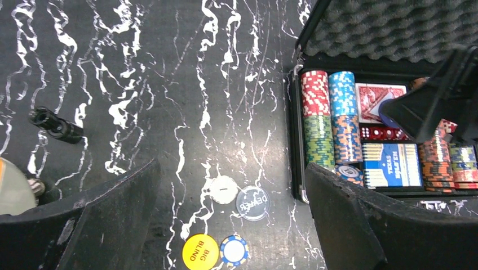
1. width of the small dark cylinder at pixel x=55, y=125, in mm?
26 millimeters
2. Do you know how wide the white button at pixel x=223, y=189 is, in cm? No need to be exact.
4 centimeters
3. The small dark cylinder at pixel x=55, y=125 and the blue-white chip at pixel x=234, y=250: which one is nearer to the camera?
the small dark cylinder
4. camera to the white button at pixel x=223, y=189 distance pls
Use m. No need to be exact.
0.35 meters
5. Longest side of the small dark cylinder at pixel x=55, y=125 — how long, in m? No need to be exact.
0.07 meters
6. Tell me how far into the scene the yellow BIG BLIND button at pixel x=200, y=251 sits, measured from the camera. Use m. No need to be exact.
0.33 meters
